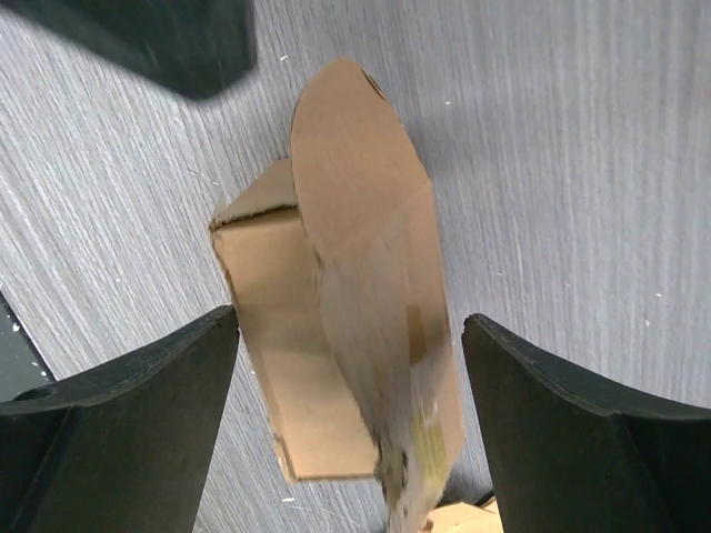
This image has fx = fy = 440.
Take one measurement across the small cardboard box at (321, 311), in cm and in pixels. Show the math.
Actual size ≈ 6.9 cm
Endpoints: (243, 336), (442, 275)
Apparent size = √((442 − 243)² + (336 − 275)²) = 208 px
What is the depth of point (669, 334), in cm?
30.5
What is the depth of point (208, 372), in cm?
12.0
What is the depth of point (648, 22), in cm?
22.5
